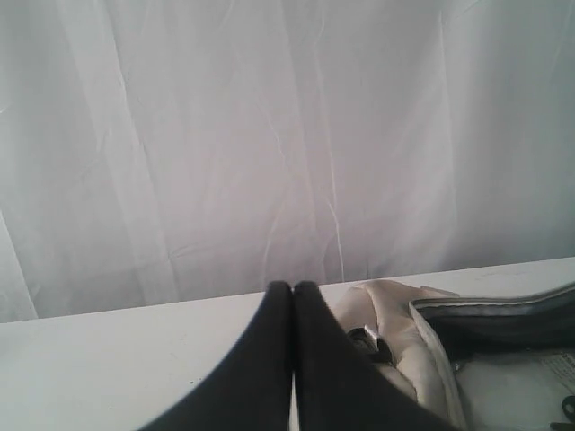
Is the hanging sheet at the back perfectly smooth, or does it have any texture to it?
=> It isn't perfectly smooth; it has faint creases and folds.
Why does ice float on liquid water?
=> Ice floats because water expands as it freezes, making ice less dense than liquid water.
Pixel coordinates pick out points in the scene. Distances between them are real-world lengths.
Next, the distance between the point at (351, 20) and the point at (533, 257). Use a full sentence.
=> The segment joining the point at (351, 20) and the point at (533, 257) has a length of 555 millimeters.
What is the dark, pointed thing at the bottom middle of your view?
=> It looks like part of your own gripper, with a dark tip pointing up into the view.
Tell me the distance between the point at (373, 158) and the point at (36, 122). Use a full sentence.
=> The segment joining the point at (373, 158) and the point at (36, 122) has a length of 576 millimeters.
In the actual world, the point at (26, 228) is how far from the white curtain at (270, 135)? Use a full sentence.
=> Taking depth into account, the point at (26, 228) and the white curtain at (270, 135) are 468 millimeters apart.
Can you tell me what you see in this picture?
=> A beige fabric item with dark parts, which looks like an open bag, lies at the right of a pale surface in front of a hanging whitish sheet, with your dark gripper poking up from the bottom.
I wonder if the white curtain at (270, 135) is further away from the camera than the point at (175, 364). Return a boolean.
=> True
